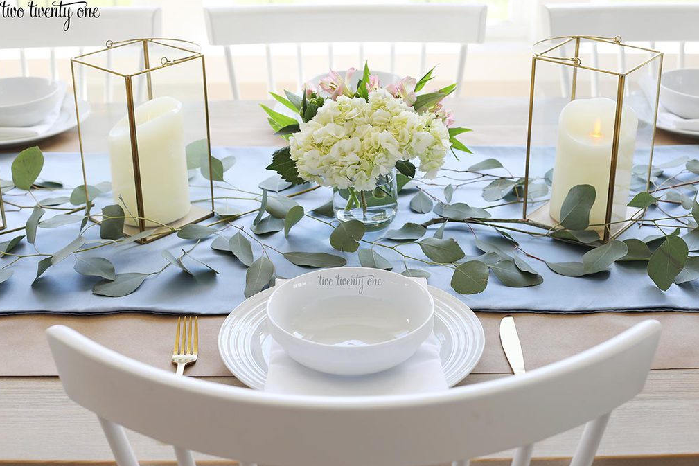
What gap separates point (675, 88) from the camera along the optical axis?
156cm

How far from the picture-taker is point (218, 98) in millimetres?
3592

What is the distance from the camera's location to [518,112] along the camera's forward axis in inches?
64.7

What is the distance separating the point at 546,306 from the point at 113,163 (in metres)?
0.63

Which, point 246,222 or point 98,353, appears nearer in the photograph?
point 98,353

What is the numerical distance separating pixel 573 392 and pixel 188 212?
782mm

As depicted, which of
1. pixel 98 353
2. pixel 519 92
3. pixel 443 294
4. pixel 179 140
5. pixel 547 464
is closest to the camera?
pixel 98 353

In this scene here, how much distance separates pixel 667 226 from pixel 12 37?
5.65ft

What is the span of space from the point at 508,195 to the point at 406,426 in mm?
822

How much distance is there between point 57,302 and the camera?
89 cm

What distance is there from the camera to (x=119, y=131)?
1.02 meters

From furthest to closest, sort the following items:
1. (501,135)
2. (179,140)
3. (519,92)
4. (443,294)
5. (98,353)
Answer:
(519,92) > (501,135) > (179,140) > (443,294) > (98,353)

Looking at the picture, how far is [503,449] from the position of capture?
457 millimetres

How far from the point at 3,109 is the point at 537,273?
1.05 m

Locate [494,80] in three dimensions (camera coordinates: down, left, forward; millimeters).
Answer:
(-773, -734, 3676)

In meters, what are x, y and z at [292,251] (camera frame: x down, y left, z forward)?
(0.03, 0.08, 1.02)

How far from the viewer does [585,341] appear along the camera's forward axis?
809mm

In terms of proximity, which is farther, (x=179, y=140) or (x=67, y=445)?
(x=179, y=140)

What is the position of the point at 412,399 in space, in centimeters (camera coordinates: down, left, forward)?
(10, -4, 42)

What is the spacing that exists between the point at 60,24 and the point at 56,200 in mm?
979

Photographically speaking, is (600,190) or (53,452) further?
(600,190)

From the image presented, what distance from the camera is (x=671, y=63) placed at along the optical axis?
3079 mm

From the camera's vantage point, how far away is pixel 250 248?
100 centimetres
